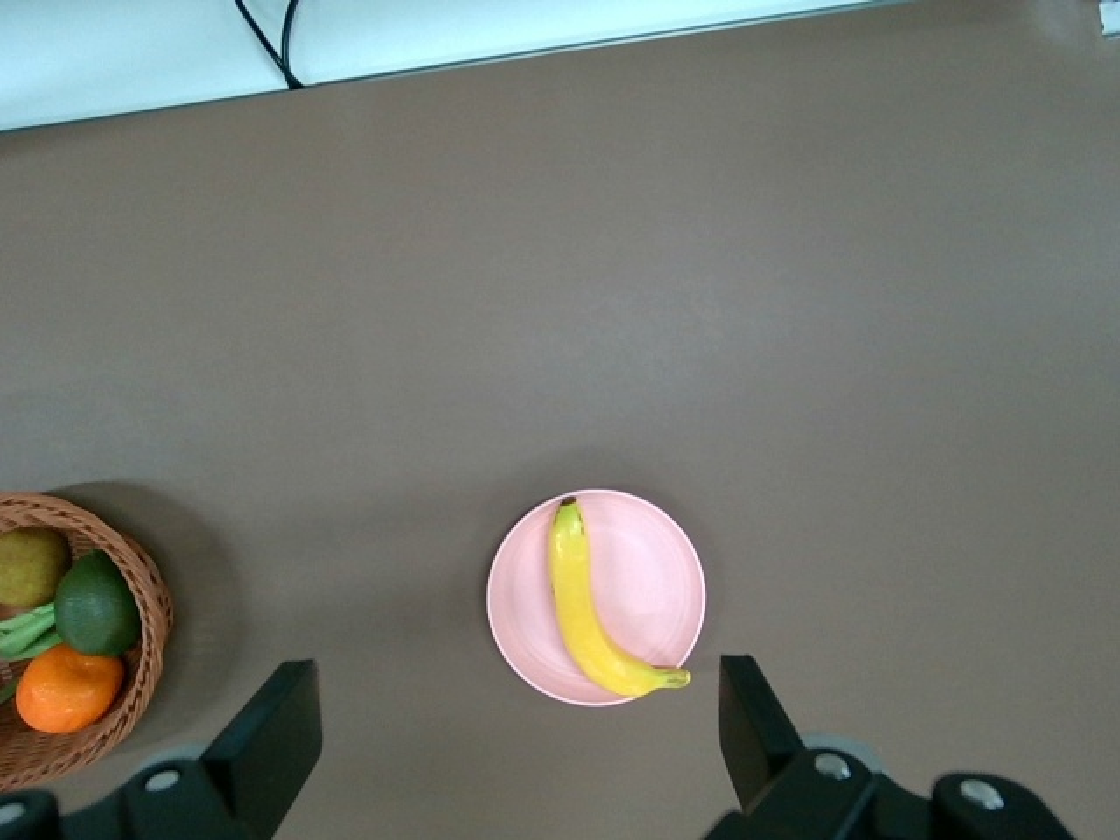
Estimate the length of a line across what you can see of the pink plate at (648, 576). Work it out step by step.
True size ~ 19.4 cm
Opposite edges: (489, 597), (704, 597)
Apparent size = 704 - 489 = 215 px
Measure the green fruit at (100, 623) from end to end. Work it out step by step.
True size ~ 8.1 cm
Opposite edges: (73, 569), (116, 655)
Apparent size = sqrt((116 - 73)**2 + (655 - 569)**2) = 96 px
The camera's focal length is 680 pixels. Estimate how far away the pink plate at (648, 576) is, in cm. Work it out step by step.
Depth = focal length * true size / apparent size = 680 * 19.4 / 215 = 61.4 cm
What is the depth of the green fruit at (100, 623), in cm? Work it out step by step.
Depth = focal length * true size / apparent size = 680 * 8.1 / 96 = 57.4 cm
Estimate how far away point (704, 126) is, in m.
0.621
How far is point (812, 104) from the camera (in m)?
0.622
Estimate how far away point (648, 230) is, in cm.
62.2
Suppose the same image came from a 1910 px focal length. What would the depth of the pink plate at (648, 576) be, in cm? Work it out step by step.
Depth = focal length * true size / apparent size = 1910 * 19.4 / 215 = 172.3 cm
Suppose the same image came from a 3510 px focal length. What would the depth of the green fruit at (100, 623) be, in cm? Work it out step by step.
Depth = focal length * true size / apparent size = 3510 * 8.1 / 96 = 296.2 cm
